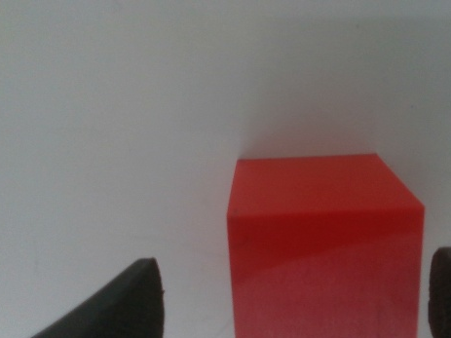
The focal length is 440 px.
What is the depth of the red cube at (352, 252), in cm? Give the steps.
Physical span ≈ 5.3 cm
Endpoints: (229, 252), (421, 252)
Span in the image = 421 − 229 = 192 px
Distance = focal length × physical span ÷ span in the image = 440 × 5.3 ÷ 192 = 12.1 cm
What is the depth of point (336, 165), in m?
0.157
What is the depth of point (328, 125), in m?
0.162
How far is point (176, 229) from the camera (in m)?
0.165
